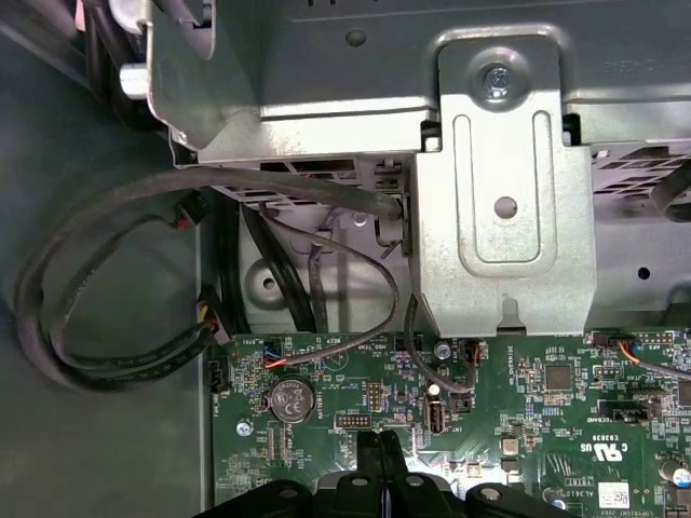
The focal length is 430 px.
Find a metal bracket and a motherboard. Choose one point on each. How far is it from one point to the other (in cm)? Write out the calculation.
Metal bracket: pixel (504, 229), depth ≈ 11.8 cm
Motherboard: pixel (563, 421), depth ≈ 19.4 cm
Difference across the image ≈ 9.8 cm
Depth difference = 19.4 - 11.8 = 7.6 cm
Distance = sqrt(difference across the image^2 + depth difference^2) = sqrt(9.8^2 + 7.6^2) = 12.4 cm
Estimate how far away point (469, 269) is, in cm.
11.9
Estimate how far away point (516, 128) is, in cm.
11.9
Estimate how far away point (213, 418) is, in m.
0.206
